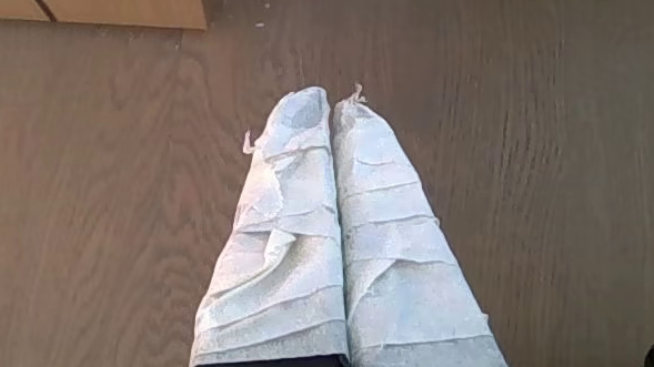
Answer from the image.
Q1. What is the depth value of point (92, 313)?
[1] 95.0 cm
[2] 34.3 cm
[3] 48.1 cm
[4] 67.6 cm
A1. [4] 67.6 cm

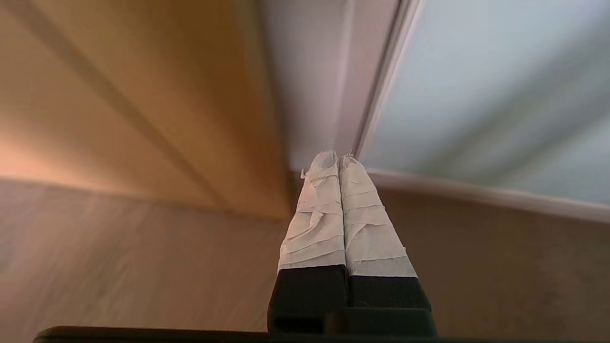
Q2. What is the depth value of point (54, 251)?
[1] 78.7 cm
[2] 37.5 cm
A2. [1] 78.7 cm

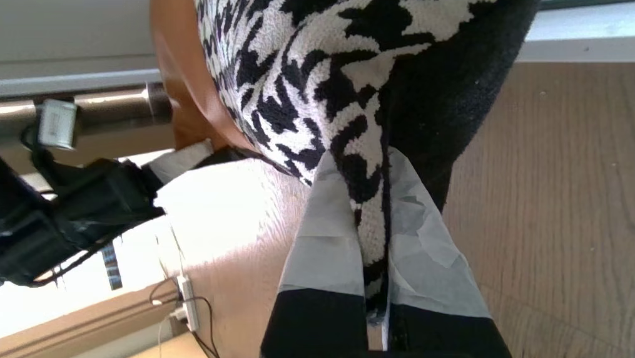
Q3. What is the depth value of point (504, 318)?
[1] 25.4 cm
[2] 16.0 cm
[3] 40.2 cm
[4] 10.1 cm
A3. [3] 40.2 cm

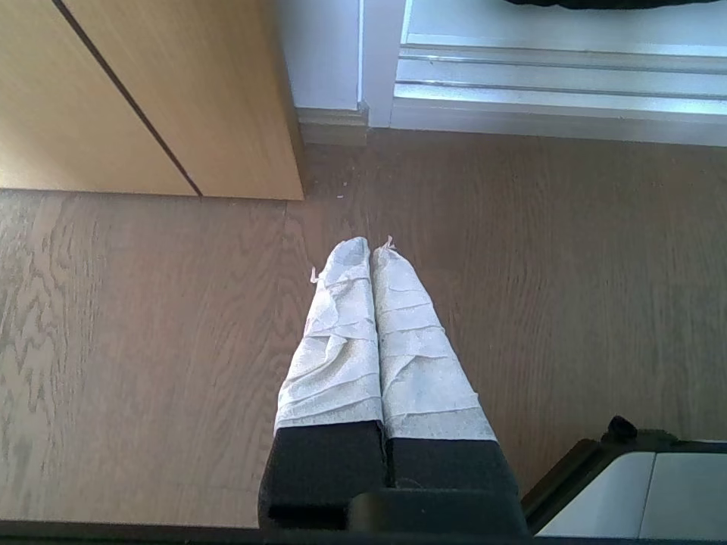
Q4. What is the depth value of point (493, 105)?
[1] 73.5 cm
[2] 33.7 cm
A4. [1] 73.5 cm

